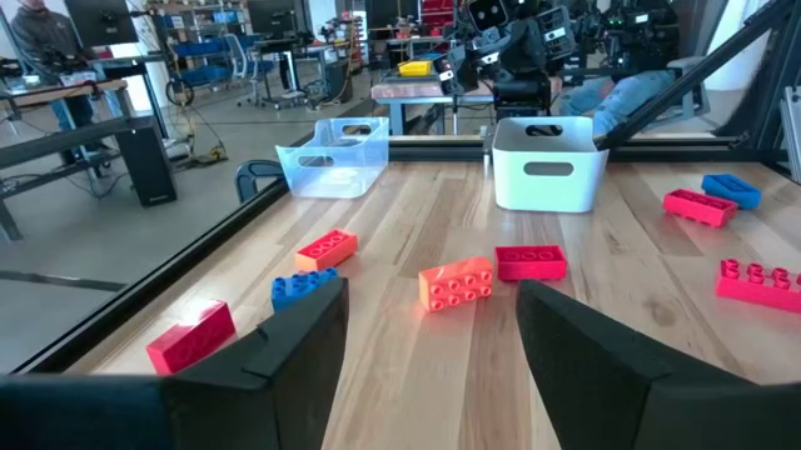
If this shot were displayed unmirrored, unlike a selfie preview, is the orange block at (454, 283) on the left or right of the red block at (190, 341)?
right

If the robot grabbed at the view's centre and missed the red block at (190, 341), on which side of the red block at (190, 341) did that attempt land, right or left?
right

